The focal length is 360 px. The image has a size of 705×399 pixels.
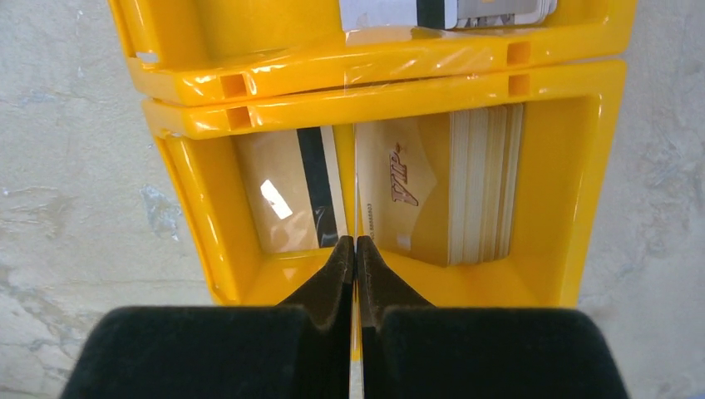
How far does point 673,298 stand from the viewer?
0.26 metres

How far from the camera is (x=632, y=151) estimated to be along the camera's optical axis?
209 millimetres

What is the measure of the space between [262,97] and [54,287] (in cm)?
23.1

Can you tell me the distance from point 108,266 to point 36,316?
0.07 metres

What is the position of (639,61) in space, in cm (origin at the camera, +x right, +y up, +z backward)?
(14.8, 7.6, -18.8)

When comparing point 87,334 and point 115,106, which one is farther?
point 87,334

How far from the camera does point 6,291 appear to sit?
0.24 m

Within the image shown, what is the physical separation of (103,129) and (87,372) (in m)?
0.21

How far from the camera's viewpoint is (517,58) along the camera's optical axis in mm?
110

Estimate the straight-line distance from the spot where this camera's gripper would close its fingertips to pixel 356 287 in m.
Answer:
0.05

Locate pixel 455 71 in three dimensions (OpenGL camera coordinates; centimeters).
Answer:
(2.9, 4.1, -10.9)

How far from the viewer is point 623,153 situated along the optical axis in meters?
0.21

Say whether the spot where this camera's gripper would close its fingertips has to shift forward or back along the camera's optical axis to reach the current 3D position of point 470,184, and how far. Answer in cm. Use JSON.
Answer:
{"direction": "forward", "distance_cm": 2.4}

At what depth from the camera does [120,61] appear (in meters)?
0.18

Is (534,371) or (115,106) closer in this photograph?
(534,371)

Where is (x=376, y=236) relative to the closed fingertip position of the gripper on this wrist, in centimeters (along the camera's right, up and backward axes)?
(1.2, -0.3, -6.4)

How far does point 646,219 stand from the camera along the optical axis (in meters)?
0.23

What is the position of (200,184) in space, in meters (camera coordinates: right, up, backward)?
(-0.071, 0.009, -0.160)

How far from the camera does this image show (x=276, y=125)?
0.375 ft

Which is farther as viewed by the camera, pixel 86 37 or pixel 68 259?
pixel 68 259

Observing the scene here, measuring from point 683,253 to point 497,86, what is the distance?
23.0cm

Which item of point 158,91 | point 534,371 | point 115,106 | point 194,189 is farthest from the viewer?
point 115,106

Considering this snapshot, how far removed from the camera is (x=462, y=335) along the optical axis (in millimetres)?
32

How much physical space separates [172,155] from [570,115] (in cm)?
15.7

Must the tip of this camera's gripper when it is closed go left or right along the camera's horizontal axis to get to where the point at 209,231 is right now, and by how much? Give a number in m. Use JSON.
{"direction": "left", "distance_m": 0.069}

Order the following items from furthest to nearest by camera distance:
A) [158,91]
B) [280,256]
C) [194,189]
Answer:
[280,256] > [194,189] > [158,91]

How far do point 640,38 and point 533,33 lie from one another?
4.84 inches
